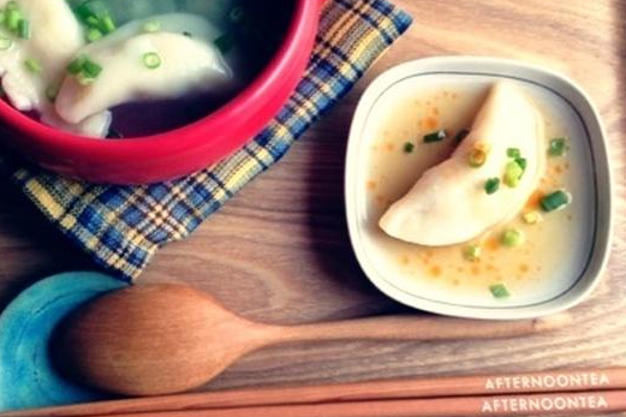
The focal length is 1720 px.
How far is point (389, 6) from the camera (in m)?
0.62
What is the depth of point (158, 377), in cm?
60.0
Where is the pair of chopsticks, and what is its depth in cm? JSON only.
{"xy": [347, 400], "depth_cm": 60.3}
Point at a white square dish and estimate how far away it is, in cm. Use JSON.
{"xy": [407, 155], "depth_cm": 62.9}
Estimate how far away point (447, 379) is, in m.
0.61
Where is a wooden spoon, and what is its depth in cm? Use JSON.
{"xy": [219, 338], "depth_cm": 60.2}
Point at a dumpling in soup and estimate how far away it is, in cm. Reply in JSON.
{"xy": [39, 15], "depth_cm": 55.9}
